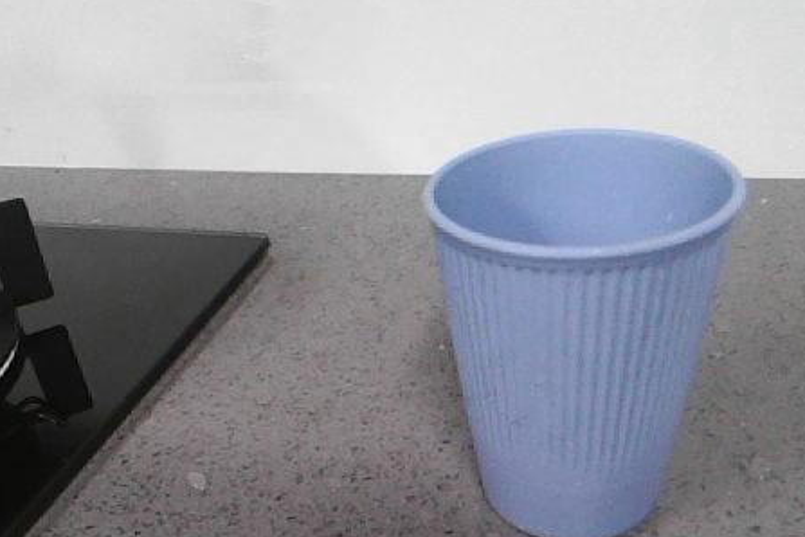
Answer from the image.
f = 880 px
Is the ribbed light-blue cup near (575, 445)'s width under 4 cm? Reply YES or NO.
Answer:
NO
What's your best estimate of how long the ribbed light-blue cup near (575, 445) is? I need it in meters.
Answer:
0.119 m.
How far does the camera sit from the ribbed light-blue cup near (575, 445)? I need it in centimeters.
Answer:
Around 24.0 cm.
